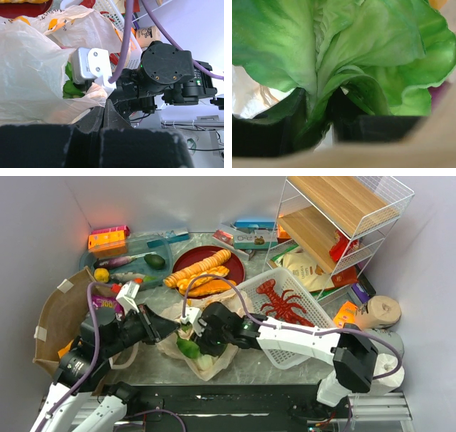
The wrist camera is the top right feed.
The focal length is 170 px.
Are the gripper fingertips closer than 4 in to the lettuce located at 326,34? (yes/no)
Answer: Yes.
